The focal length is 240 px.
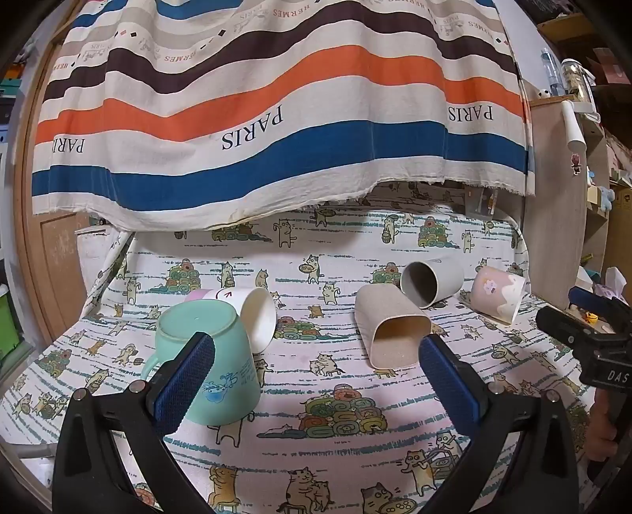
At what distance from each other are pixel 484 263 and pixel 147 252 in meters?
0.728

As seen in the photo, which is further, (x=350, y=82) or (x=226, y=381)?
(x=350, y=82)

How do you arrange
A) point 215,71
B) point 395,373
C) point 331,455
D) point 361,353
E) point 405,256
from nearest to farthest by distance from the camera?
point 331,455
point 395,373
point 361,353
point 215,71
point 405,256

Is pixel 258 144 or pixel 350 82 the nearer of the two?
pixel 350 82

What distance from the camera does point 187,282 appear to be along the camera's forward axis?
1.349 feet

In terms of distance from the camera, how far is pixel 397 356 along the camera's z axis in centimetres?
26.6

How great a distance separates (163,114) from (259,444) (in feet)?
1.716

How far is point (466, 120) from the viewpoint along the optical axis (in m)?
0.396

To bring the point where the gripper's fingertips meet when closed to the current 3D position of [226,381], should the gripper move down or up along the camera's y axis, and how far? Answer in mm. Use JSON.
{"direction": "down", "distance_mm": 55}

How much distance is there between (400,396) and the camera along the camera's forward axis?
0.203m

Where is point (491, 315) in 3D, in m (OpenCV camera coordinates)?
(0.306, 0.089, 0.334)

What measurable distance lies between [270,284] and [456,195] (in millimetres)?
567

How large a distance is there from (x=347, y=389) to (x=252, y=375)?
9.5cm

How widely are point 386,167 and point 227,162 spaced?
27.0cm

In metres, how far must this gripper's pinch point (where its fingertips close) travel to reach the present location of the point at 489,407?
0.097

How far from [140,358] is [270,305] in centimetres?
19.1

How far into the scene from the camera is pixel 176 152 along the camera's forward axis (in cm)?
33.8

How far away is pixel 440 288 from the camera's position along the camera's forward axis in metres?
0.354

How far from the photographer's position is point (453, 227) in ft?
1.493

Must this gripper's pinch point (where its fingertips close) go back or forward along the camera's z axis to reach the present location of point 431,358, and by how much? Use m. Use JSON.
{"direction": "back", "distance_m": 0.040}

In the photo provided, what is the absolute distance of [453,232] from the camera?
0.457 metres

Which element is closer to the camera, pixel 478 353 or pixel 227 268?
pixel 478 353

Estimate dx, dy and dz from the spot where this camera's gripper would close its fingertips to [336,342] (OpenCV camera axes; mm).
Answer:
(27, 65, 170)

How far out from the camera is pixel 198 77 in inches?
12.37

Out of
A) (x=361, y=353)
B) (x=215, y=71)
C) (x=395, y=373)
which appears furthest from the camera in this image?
(x=215, y=71)

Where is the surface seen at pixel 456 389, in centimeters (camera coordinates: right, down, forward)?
(5.0, 4.4, 6.6)

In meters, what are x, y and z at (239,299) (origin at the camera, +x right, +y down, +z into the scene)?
(-0.081, 0.038, 0.249)
